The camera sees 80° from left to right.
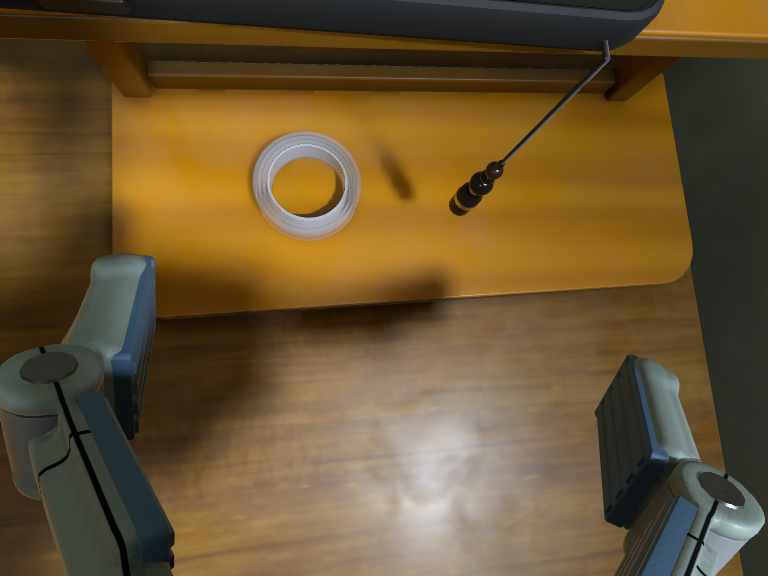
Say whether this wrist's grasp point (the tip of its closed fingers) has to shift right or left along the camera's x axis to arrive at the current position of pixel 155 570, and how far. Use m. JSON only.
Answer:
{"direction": "left", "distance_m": 0.031}

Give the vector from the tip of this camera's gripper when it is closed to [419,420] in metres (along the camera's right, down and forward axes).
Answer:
(0.016, 0.053, 0.104)

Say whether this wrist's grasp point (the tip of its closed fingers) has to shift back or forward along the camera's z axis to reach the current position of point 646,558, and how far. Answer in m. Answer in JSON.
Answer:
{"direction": "back", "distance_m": 0.057}

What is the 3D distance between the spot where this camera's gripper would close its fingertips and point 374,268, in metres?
0.105

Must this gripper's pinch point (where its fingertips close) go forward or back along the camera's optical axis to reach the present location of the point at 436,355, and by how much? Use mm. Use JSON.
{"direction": "forward", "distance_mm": 110}

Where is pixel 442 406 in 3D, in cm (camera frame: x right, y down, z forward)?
(3.0, 6.1, 23.3)

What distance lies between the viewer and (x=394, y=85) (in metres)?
0.237

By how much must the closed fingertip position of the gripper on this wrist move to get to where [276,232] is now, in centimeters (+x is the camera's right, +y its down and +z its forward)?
(-5.5, -4.2, 9.7)

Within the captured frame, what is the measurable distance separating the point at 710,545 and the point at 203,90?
0.254 metres

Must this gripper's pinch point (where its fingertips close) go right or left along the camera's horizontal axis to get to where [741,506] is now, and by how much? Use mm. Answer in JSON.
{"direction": "right", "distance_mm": 62}

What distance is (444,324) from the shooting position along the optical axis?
23.9cm

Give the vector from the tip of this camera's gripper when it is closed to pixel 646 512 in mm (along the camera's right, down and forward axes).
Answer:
(51, 31, -33)

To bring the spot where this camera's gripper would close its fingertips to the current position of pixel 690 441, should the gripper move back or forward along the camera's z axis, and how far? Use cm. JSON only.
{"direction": "back", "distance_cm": 2.9}

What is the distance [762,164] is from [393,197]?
25.7 centimetres

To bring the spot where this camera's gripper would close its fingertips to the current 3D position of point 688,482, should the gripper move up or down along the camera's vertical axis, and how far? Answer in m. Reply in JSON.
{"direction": "down", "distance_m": 0.022}

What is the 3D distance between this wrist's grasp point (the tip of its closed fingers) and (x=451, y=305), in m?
0.120

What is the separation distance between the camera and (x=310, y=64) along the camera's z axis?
0.226 m

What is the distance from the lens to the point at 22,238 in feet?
0.699

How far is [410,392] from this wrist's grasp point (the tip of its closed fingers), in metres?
0.113
